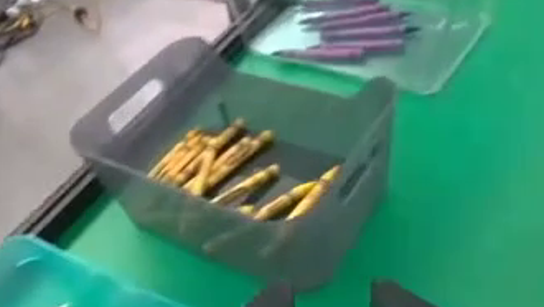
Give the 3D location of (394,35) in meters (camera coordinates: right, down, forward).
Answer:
(0.117, -0.111, 0.517)

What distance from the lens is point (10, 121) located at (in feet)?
7.350

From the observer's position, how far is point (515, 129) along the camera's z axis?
404mm

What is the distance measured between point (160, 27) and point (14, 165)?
946 millimetres

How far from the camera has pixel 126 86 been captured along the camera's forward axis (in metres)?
0.408

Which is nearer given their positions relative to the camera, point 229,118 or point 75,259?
point 75,259

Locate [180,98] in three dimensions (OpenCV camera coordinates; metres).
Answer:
(-0.075, -0.045, 0.452)

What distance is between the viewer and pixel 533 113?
0.414 meters

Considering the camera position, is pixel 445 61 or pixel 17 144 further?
pixel 17 144

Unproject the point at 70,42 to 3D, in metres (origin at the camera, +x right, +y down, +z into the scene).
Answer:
(-0.964, -0.527, 2.636)

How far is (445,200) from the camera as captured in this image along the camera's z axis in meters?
0.368

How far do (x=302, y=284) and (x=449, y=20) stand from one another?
23.4 centimetres

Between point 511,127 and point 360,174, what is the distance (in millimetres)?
157

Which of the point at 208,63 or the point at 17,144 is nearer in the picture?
the point at 208,63

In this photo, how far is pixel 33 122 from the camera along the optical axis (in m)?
2.196

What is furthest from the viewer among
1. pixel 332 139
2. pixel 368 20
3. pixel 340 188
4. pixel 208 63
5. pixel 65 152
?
pixel 65 152

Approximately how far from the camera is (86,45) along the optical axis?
2.587m

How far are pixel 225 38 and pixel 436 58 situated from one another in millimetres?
214

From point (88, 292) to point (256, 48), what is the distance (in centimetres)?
31.3

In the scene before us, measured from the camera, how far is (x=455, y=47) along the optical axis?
17.96 inches

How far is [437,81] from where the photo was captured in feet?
1.505

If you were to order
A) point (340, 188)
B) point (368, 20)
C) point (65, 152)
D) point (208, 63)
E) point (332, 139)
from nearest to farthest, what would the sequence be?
point (340, 188)
point (332, 139)
point (208, 63)
point (368, 20)
point (65, 152)

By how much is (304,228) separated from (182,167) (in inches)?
6.90
